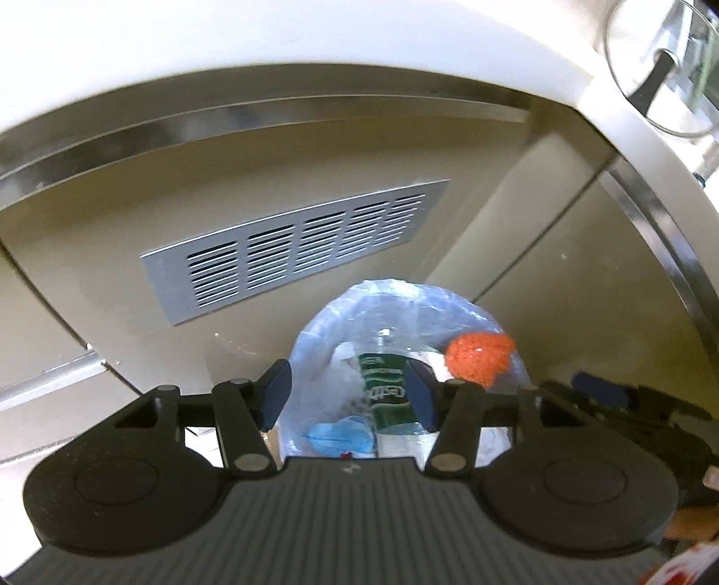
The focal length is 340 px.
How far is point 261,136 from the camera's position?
134mm

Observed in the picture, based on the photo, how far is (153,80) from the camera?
0.070 m

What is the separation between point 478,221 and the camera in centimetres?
37.1

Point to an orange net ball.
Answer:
(480, 357)

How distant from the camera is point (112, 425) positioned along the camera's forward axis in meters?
0.062

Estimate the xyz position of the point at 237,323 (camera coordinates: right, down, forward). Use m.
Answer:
(-0.096, 0.032, 0.274)

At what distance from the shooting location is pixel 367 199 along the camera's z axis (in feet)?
0.730

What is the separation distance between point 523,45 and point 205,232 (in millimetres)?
198

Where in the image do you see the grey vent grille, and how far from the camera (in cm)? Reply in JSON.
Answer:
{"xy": [292, 256], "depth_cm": 23.4}

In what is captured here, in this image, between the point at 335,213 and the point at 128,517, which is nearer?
the point at 128,517

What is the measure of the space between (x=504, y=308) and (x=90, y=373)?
0.431 m

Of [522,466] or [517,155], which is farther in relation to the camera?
[517,155]

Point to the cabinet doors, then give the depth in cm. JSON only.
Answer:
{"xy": [314, 179], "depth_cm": 17.9}

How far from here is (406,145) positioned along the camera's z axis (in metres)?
0.194

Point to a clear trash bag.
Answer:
(428, 313)

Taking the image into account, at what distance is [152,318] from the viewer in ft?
0.651

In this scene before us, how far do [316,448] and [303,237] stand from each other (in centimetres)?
15.8

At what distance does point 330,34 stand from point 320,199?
11.5cm

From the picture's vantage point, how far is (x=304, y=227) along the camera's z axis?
0.697 ft

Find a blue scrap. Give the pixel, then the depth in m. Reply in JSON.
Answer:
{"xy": [342, 434], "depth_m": 0.244}

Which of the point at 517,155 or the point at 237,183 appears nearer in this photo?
the point at 237,183

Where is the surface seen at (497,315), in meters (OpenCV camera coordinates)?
(0.182, 0.037, 0.387)

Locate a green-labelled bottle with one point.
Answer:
(386, 387)
